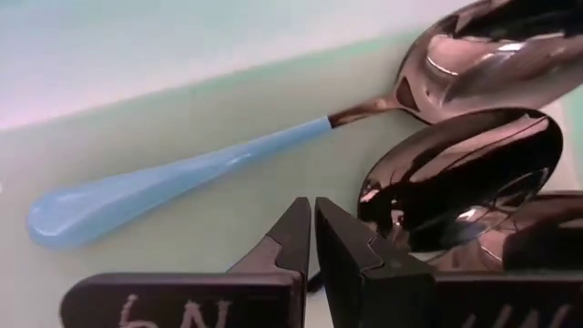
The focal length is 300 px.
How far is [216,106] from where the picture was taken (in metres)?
0.119

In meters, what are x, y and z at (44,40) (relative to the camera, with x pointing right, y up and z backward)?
(-0.094, 0.047, -0.113)

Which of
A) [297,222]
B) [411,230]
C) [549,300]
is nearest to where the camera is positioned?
[549,300]

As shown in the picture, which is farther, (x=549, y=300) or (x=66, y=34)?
(x=66, y=34)

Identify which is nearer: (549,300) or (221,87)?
(549,300)

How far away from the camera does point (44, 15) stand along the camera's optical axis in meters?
0.113

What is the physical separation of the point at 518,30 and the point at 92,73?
0.155 meters

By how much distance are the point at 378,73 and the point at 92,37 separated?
113 millimetres

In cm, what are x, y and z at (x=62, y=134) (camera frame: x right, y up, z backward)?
(-9.0, 1.1, -11.7)

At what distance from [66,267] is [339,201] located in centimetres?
11.4

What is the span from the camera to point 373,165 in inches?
4.76

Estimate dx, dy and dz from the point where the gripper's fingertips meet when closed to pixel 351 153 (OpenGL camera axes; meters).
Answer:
(0.015, 0.022, -0.011)

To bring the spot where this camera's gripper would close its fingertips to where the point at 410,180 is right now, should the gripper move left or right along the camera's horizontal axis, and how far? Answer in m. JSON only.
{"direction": "right", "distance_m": 0.032}

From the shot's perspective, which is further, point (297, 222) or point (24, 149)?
point (24, 149)

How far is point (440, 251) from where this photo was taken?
0.337ft

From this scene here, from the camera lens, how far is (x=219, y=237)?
123mm

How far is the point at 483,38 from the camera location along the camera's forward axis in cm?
10.1

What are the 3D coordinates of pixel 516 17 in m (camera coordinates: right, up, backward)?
(0.076, 0.048, -0.099)

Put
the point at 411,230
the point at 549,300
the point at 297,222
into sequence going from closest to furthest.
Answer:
the point at 549,300, the point at 297,222, the point at 411,230

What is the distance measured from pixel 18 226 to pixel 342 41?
0.148 meters

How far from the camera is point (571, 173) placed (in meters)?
0.121

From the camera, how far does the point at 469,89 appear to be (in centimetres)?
10.5

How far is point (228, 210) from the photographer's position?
4.84 inches

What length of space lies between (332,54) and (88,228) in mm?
119

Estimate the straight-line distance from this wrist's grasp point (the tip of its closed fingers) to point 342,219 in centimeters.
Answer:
2.4

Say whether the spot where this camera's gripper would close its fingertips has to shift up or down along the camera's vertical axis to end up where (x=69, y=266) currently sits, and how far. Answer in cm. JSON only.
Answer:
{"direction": "down", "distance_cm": 2.4}
